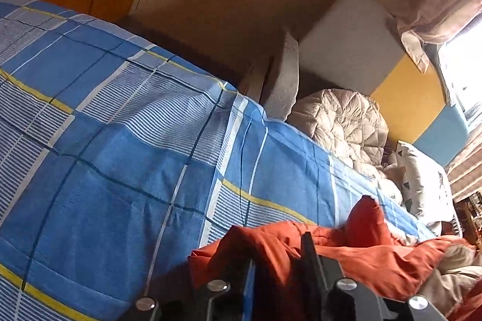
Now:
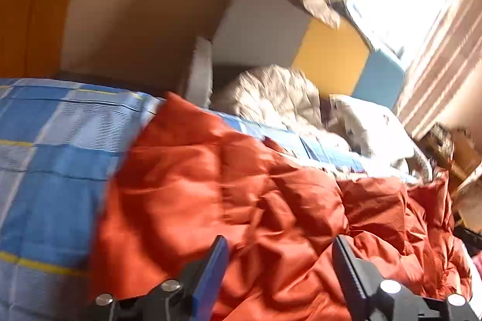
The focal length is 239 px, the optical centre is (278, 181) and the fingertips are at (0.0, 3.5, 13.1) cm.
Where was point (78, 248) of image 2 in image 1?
[115, 296]
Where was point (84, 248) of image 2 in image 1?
[124, 297]
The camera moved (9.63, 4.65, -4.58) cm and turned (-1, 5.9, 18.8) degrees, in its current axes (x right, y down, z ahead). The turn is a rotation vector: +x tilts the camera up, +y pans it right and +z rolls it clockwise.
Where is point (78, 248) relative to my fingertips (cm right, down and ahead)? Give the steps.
Same point in image 1: (115, 296)
Lens distortion: too large to triangulate
Depth ≈ 15.8 cm
Right of the camera ≈ -18.8 cm
Down from the camera ≈ 6.4 cm
Offset = (right, down, depth) - fingertips = (-18.8, 6.4, 15.8) - (0.0, 3.5, 13.1) = (-18.8, 2.9, 2.7) cm
Between the fingers? no
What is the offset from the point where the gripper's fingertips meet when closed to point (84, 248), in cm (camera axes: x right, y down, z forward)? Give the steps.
Same point in image 1: (124, 297)
Lens distortion: too large to triangulate
Depth ≈ 16.1 cm
Right of the camera ≈ -18.1 cm
Down from the camera ≈ 6.3 cm
Offset = (right, down, depth) - fingertips = (-18.1, 6.3, 16.1) - (0.0, 3.5, 13.1) = (-18.1, 2.8, 3.0) cm
Between the fingers? no
